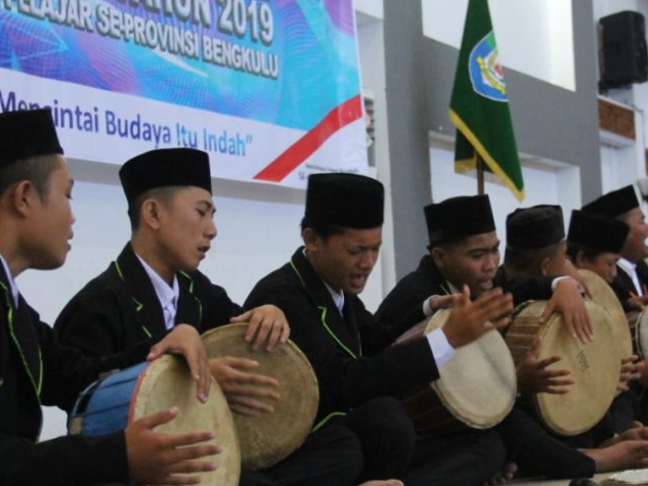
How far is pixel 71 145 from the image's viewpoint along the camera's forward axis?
192 inches

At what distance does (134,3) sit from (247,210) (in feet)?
4.58

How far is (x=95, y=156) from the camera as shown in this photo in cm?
496

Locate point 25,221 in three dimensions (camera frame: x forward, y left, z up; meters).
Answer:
(2.53, 0.59, 0.04)

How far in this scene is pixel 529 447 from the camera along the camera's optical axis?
408cm

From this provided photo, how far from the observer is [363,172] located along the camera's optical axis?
22.3ft

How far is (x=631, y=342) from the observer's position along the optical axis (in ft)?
16.8

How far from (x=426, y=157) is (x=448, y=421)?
4288 mm

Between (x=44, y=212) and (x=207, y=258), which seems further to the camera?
(x=207, y=258)

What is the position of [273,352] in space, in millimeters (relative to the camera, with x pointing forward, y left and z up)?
(3196, 127, -279)

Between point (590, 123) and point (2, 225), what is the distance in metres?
8.61

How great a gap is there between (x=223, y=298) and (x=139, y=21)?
6.14 feet

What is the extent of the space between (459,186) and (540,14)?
2.26 meters

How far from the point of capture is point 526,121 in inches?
367

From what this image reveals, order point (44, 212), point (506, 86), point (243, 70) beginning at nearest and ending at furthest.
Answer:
point (44, 212) < point (243, 70) < point (506, 86)

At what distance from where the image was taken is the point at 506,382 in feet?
12.6

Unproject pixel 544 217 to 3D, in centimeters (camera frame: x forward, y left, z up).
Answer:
(486, -86, 10)

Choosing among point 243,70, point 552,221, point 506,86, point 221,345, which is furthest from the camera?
point 506,86

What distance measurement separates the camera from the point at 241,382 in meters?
3.06

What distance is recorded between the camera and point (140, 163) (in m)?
3.61

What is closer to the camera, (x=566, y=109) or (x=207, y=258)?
(x=207, y=258)

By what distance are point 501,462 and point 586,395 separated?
1.56ft

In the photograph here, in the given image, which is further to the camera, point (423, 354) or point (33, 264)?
point (423, 354)
